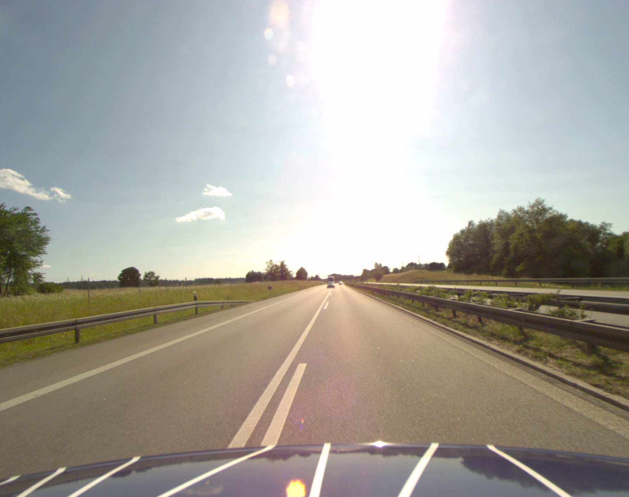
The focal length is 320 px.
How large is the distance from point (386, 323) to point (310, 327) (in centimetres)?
287

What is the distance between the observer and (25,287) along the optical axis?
4316 centimetres

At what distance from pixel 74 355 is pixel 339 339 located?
7.03 meters

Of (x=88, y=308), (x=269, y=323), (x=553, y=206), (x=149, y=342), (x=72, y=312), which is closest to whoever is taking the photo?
(x=149, y=342)

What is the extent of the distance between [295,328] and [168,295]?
55.6 feet

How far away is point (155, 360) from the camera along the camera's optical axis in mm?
7290

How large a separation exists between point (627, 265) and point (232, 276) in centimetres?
9562

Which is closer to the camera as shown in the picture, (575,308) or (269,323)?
(575,308)

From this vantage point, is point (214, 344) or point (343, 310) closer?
point (214, 344)

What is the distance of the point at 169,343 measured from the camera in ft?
30.9

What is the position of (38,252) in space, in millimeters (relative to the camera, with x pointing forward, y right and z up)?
(43910, -36316, -768)

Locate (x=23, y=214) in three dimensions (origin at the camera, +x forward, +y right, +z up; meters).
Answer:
(45.28, -38.94, 4.29)

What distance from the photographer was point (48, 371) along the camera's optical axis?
672 cm

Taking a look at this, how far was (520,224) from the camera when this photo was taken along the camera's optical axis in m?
75.6

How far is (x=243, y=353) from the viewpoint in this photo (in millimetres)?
7566

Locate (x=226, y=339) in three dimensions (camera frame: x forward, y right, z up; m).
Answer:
(9.83, -2.73, -2.86)

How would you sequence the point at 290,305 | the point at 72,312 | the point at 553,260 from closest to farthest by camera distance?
the point at 72,312 < the point at 290,305 < the point at 553,260

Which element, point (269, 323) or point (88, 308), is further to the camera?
point (88, 308)

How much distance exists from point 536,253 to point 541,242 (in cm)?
575

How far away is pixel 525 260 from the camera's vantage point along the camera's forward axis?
62424 mm

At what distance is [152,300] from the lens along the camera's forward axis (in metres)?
22.0

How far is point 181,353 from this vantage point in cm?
787

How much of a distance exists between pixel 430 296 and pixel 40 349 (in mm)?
14025
